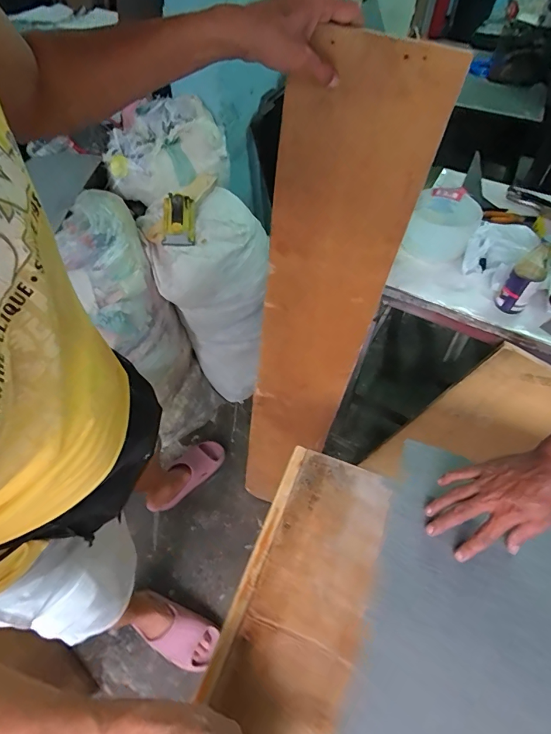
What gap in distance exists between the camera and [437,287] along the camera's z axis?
0.890 m

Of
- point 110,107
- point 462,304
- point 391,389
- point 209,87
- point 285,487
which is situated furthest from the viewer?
point 391,389

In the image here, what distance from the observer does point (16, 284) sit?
0.875ft

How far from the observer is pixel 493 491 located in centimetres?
52.3

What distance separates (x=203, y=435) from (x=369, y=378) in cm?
71.2

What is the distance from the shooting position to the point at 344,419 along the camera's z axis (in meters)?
1.480

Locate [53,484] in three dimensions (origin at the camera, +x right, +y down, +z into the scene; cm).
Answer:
(-20.6, 10.9, 37.7)

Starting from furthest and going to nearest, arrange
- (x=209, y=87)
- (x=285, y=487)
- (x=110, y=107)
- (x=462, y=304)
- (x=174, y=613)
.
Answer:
1. (x=209, y=87)
2. (x=174, y=613)
3. (x=462, y=304)
4. (x=285, y=487)
5. (x=110, y=107)

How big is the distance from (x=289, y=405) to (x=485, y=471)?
451 mm

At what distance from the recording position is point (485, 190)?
1.160 metres

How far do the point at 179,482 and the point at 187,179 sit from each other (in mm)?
975

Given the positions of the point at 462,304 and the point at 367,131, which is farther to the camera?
the point at 462,304

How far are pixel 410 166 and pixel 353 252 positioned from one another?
14.1 cm

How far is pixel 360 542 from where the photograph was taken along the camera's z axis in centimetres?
55.5

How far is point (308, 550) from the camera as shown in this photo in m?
0.549

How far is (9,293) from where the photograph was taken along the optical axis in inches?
10.39

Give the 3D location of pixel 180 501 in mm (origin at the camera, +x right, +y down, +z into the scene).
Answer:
(-322, 457, 1376)

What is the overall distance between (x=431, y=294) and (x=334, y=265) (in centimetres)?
37.1

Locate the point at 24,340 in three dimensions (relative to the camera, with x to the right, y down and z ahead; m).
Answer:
(-0.180, -0.019, 0.292)

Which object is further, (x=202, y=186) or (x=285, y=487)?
(x=202, y=186)

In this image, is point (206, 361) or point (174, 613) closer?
point (174, 613)

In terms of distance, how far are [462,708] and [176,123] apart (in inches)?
62.18

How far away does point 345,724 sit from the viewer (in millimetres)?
438
